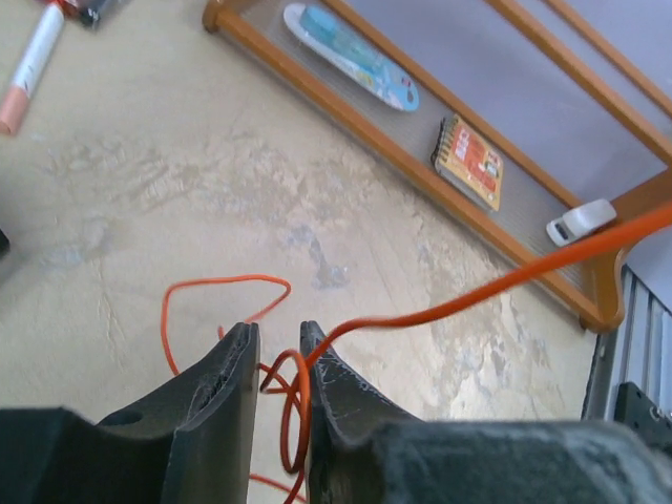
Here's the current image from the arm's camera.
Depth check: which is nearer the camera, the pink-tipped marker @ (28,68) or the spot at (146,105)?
pink-tipped marker @ (28,68)

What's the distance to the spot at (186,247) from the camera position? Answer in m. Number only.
0.280

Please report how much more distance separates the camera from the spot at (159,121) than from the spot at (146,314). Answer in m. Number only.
0.073

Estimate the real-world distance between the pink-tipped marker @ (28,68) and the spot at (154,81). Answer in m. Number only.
0.087

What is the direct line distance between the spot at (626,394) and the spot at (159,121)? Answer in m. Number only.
0.488

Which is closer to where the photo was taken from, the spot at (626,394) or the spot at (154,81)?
spot at (154,81)

